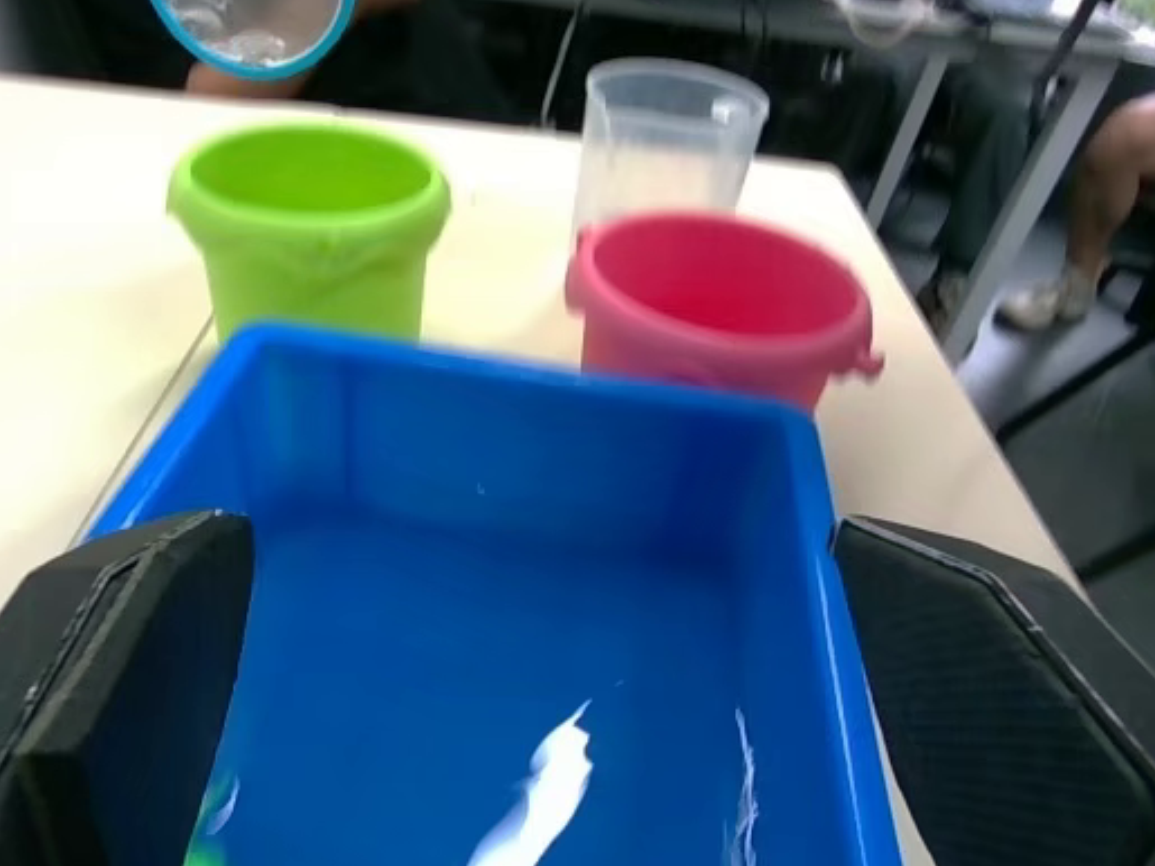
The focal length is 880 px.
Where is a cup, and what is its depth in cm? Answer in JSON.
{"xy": [312, 223], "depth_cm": 31.3}
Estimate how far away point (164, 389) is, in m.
0.39
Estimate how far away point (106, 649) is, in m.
0.06
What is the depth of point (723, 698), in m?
0.26
